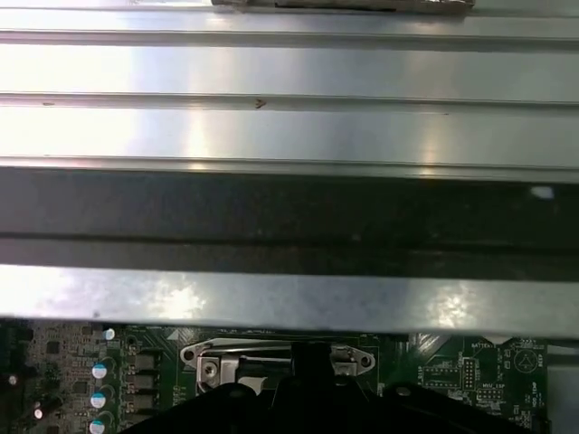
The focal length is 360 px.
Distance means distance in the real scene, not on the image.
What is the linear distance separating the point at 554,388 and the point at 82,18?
35.8 cm

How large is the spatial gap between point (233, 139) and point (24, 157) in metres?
0.135

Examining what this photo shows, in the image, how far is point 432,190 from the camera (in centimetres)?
4.2

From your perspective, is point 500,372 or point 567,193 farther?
point 500,372

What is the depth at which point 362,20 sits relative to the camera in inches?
8.68

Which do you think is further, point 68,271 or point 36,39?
point 36,39

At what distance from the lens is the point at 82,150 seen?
0.750ft

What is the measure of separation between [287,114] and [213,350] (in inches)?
5.74

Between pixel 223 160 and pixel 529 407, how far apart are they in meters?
0.221

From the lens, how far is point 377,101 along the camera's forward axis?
22.5 cm

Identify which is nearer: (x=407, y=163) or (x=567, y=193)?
(x=567, y=193)

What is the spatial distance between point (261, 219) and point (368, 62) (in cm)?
21.2

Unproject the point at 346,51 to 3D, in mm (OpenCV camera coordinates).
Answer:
(37, -106, 223)

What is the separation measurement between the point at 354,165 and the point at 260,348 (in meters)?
0.124

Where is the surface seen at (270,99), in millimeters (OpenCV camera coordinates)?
(-11, -77, 226)

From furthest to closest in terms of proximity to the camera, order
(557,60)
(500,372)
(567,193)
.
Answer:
(557,60) > (500,372) > (567,193)

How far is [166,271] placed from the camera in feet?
0.143

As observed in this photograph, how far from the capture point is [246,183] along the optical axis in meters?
0.043

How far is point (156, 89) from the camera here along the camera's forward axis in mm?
226

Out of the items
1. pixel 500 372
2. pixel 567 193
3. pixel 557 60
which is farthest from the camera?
pixel 557 60

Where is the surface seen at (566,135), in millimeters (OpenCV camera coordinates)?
(176, -54, 223)

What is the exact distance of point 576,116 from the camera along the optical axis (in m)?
0.222

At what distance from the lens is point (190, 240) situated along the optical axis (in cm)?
4.3
